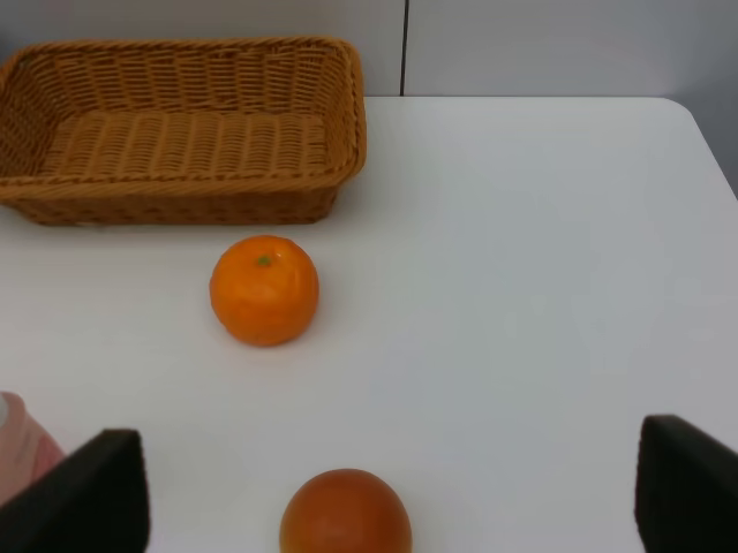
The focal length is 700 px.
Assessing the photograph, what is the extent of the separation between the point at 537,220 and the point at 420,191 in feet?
0.312

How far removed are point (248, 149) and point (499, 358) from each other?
0.917 ft

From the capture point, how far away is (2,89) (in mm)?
546

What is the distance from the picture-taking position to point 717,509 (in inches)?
3.70

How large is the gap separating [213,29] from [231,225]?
18.8 cm

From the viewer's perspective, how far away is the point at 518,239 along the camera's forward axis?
1.742 ft

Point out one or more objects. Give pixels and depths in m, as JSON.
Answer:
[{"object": "mango", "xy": [347, 514], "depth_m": 0.326}]

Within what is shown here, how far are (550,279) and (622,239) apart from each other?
73 mm

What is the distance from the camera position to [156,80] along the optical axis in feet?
1.987

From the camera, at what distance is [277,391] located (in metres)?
0.438

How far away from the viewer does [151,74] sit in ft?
1.978

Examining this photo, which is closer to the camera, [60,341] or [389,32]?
[60,341]

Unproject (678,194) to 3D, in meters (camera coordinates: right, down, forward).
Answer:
(0.245, -0.067, 0.566)

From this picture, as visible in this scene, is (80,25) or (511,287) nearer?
(511,287)

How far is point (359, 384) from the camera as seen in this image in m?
0.443

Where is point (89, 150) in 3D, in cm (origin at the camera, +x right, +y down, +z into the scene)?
(-22.9, -10.4, 57.5)

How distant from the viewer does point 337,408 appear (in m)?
0.431

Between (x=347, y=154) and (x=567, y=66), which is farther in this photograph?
(x=567, y=66)
